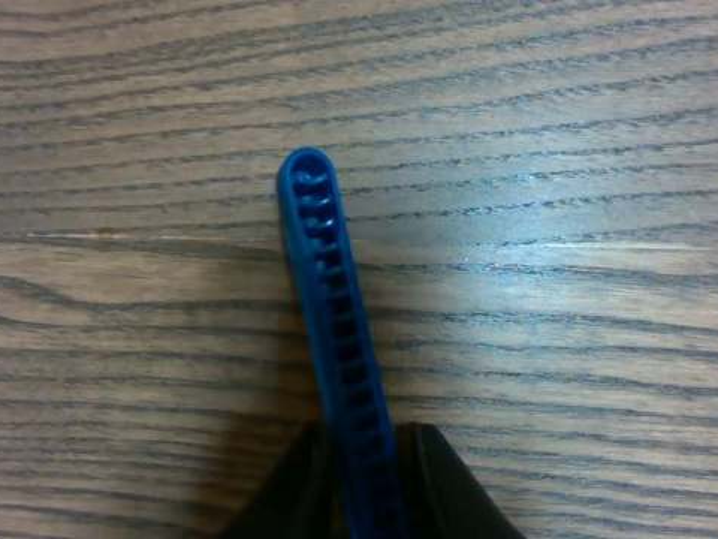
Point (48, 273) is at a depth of 4.2 inches.
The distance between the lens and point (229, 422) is 4.0 inches.
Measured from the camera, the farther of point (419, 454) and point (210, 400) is point (210, 400).
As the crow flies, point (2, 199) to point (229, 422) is 2.7 inches.
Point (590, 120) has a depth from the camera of 3.9 inches.
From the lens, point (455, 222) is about 4.0 inches away.
